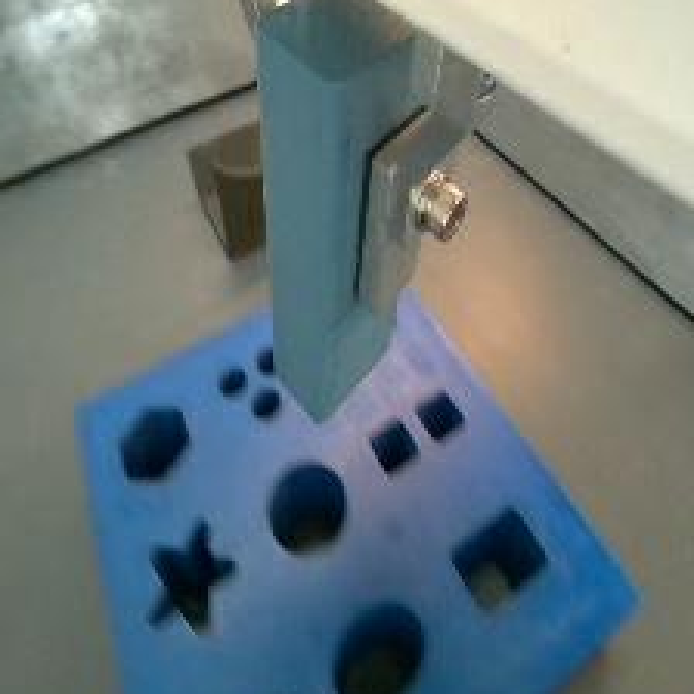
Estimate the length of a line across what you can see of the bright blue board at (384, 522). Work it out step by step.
Physical size ≈ 24.2 cm
Edge pixels: (103, 568), (562, 493)
Size in the image = √((562 − 103)² + (568 − 493)²) = 465 px
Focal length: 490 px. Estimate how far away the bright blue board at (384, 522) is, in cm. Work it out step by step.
Depth = focal length × physical size ÷ size in the image = 490 × 24.2 ÷ 465 = 25.5 cm
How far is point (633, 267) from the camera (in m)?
0.41
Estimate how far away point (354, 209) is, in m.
0.12
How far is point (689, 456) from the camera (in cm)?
31.8
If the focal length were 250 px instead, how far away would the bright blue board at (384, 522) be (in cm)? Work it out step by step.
Depth = focal length × physical size ÷ size in the image = 250 × 24.2 ÷ 465 = 13.0 cm
